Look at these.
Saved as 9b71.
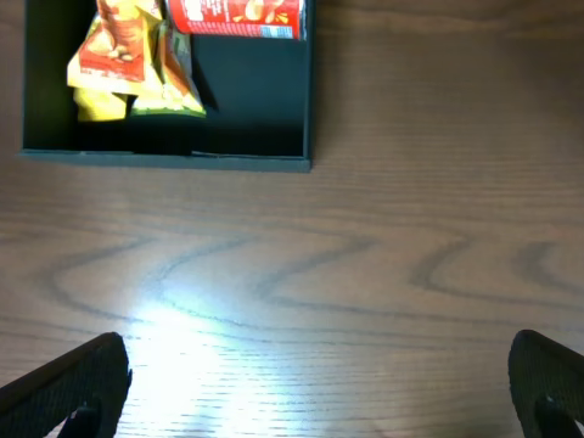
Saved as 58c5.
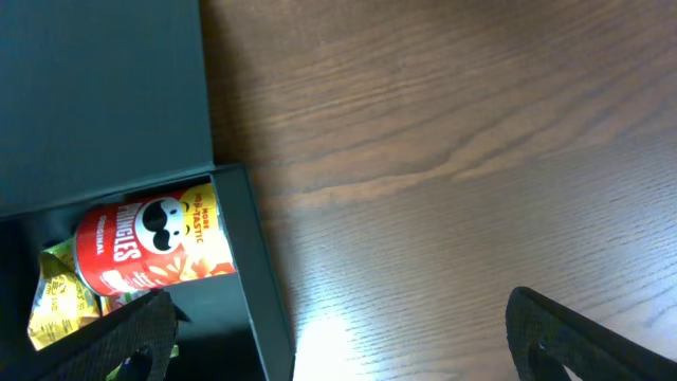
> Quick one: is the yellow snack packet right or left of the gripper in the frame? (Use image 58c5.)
Left.
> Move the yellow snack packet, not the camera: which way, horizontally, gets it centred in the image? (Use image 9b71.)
Right.
